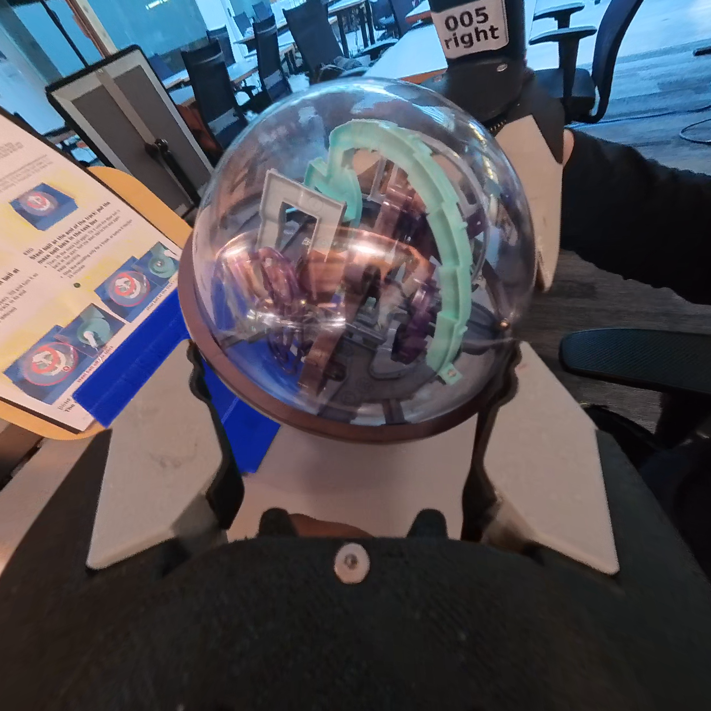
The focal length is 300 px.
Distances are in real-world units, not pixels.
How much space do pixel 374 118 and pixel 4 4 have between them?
295.24 inches

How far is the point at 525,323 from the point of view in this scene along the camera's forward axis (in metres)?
1.26

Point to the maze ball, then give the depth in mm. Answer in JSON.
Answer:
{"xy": [357, 246], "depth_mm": 97}

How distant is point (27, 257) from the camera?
35.6 centimetres

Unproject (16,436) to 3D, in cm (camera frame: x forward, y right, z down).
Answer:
(46.7, -53.0, 12.7)

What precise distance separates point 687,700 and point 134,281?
54.8 centimetres

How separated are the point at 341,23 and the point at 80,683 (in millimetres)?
6059

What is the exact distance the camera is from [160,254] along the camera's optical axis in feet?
1.48

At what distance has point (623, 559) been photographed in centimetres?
5.4

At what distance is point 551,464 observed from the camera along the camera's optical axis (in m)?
0.07

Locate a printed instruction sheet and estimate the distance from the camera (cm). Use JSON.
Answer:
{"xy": [57, 269], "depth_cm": 37.2}

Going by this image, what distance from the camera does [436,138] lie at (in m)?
0.10

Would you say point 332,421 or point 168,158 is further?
point 168,158

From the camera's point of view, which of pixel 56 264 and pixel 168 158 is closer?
pixel 56 264

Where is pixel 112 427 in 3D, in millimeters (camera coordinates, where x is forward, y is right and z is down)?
(80, -65, 19)

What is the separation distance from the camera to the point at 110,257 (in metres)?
0.41

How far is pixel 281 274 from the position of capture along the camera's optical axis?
0.10 m

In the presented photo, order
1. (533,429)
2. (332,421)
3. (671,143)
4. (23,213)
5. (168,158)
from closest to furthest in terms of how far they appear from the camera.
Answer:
(533,429)
(332,421)
(23,213)
(168,158)
(671,143)

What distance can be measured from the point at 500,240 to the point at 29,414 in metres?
0.50
